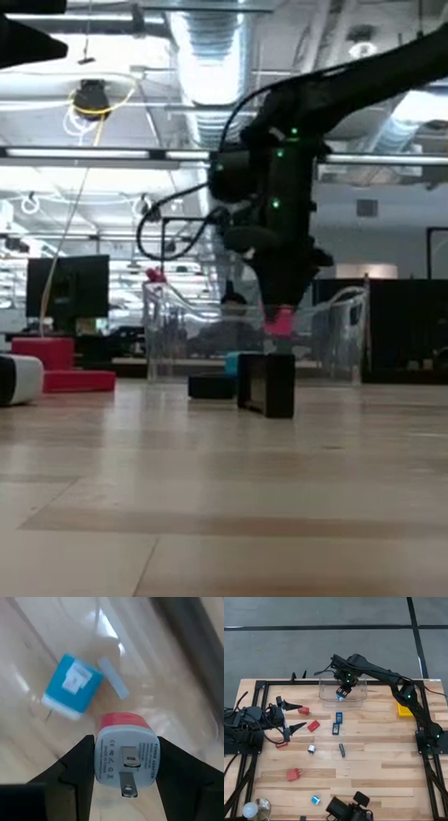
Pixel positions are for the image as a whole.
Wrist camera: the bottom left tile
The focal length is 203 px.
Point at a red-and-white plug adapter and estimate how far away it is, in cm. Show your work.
Pixel: (125, 757)
Endpoints: (94, 753), (159, 756)
Size in pixels = sqrt((159 - 94)^2 + (756 - 753)^2) = 65 px
True size ≈ 2.9 cm
Depth = focal length * true size / size in pixels = 203 * 2.9 / 65 = 9.1 cm
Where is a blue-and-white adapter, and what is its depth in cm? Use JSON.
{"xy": [71, 686], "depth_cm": 13.8}
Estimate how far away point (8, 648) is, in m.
0.166
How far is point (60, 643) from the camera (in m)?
0.166
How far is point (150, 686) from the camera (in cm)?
17.5
